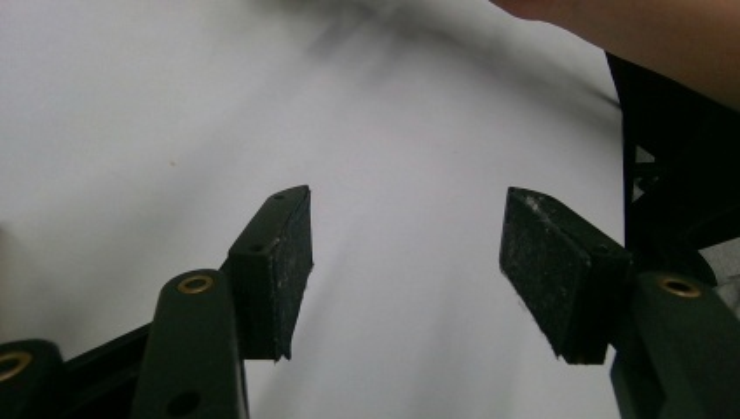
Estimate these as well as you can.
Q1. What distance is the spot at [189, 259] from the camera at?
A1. Approx. 0.166 m

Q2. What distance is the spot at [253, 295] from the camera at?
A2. Approx. 0.073 m

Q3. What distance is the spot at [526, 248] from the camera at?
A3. Approx. 0.093 m

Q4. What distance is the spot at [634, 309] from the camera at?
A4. Approx. 0.068 m

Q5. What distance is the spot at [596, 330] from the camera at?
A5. Approx. 0.076 m

